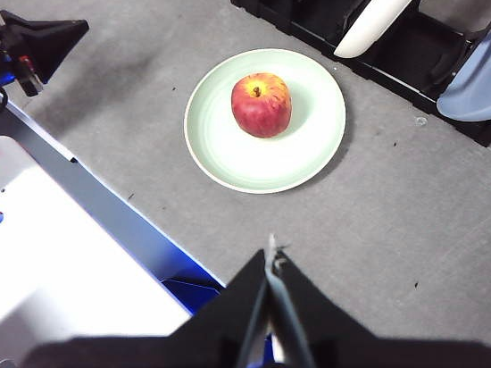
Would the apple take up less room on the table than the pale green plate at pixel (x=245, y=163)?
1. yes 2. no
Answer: 1
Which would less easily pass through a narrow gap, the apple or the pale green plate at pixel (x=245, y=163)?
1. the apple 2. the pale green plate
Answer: 2
